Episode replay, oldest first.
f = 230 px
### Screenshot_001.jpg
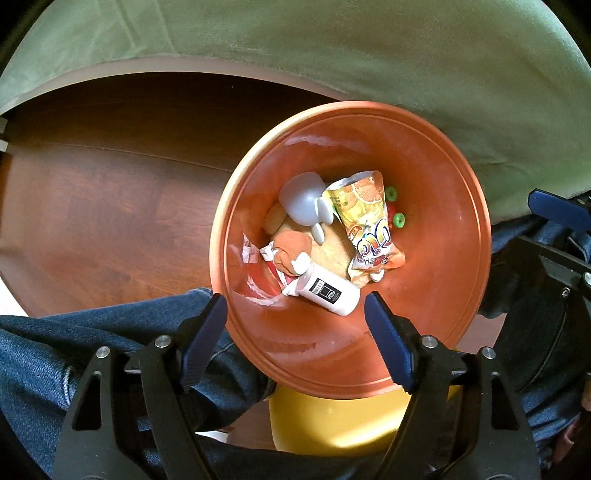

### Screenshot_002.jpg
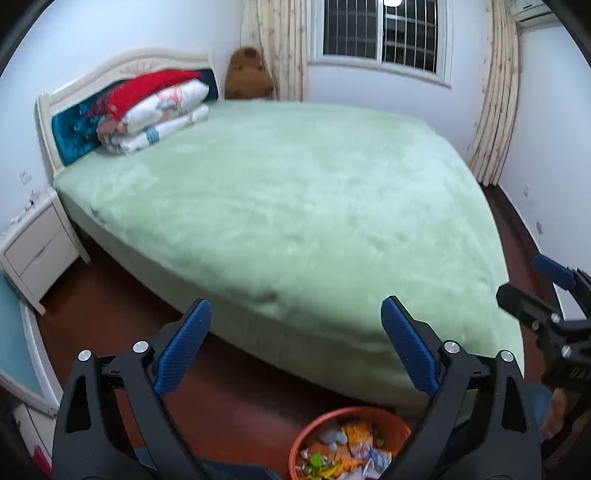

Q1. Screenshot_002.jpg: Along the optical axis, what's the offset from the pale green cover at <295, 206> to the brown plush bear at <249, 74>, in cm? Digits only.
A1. 149.3

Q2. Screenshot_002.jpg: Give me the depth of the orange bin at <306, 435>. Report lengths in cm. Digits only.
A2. 30.6

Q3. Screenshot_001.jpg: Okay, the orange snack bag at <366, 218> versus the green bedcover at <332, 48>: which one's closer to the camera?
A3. green bedcover

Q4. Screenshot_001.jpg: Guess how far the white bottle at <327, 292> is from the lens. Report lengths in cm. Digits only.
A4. 26.7

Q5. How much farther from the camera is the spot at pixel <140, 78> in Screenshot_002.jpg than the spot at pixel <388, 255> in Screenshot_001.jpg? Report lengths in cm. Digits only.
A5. 52.9

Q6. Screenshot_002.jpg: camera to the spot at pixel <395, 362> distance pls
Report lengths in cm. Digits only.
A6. 25.1

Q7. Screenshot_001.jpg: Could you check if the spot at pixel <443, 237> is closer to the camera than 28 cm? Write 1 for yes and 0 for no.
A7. 1

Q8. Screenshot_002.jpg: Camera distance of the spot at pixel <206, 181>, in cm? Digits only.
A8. 51.2

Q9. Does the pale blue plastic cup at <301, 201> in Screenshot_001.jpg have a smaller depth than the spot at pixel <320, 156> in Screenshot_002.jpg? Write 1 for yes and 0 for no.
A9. 1

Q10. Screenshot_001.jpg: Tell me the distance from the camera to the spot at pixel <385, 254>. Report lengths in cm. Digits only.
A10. 25.8

